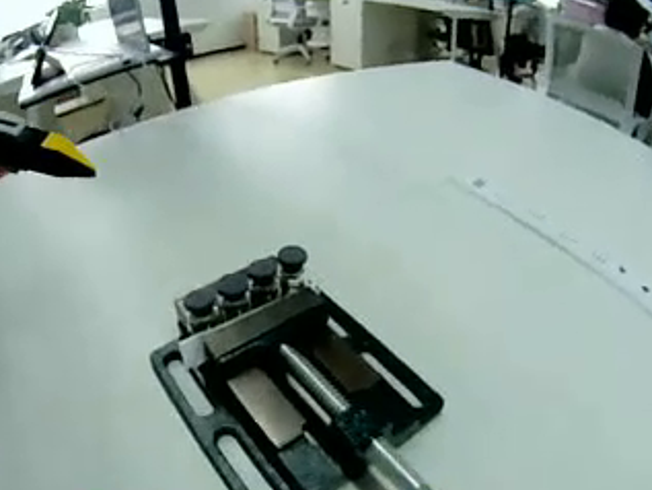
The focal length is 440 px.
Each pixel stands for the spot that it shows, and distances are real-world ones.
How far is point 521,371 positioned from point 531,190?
0.30 metres

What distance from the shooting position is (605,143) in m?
0.70

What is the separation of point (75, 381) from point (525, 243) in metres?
0.42

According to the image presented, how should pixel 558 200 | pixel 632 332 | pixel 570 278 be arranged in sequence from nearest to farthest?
pixel 632 332, pixel 570 278, pixel 558 200

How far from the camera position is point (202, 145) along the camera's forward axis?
582 mm

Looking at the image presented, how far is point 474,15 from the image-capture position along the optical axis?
3.49 m

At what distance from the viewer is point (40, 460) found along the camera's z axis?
207 mm

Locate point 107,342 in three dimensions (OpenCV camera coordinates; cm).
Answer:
(-16.3, 7.2, 29.2)

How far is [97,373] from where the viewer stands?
0.27 m

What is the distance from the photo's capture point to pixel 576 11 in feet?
5.78

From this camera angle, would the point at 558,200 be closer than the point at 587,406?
No

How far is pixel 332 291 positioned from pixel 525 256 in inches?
7.86

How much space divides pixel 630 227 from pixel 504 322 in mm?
294

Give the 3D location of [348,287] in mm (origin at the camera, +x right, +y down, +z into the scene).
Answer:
(19, 34, 351)

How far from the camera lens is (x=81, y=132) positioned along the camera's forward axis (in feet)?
7.60

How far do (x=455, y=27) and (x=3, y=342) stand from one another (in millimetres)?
4174

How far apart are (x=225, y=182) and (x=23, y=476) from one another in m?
0.38

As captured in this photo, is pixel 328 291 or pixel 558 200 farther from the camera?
pixel 558 200

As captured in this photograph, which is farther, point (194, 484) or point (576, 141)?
point (576, 141)

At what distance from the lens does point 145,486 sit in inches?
8.07

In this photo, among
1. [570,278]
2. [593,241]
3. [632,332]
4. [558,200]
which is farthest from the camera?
[558,200]

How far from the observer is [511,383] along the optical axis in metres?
0.28

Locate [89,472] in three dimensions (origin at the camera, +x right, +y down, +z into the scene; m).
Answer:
(-0.140, 0.135, 0.207)
